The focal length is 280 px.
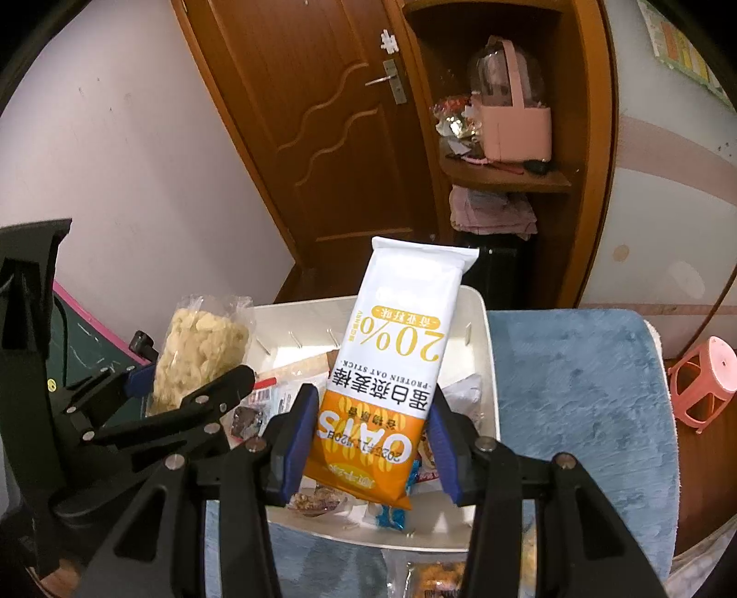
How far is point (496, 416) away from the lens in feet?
0.62

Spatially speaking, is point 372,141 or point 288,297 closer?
point 372,141

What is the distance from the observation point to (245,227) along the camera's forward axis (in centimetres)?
121.6

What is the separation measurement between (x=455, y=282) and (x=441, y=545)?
0.602 ft

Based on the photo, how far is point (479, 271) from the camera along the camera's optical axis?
896mm

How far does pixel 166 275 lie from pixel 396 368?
105.3cm

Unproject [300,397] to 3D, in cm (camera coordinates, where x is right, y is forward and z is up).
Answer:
(-2.7, 10.5, -3.1)

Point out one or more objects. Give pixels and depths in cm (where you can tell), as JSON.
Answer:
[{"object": "pink stool", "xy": [704, 382]}, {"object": "orange-and-white oat bar packet", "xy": [392, 368], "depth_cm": 10.8}, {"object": "blue-covered counter", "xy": [576, 391], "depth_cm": 24.7}]

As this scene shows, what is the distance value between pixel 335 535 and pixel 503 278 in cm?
91.8

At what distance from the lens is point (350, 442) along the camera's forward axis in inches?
4.06

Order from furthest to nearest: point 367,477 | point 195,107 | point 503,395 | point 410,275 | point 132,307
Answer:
point 195,107
point 132,307
point 503,395
point 410,275
point 367,477

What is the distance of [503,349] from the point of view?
1.022 ft

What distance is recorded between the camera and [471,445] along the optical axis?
0.253 feet

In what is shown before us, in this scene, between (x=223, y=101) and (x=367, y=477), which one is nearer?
(x=367, y=477)

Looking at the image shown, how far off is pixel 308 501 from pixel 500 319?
31.0 cm

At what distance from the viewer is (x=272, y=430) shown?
8.6 cm

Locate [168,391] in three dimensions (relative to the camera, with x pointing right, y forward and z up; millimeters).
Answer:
(-121, 134, -45)

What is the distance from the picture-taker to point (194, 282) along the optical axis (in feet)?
3.15
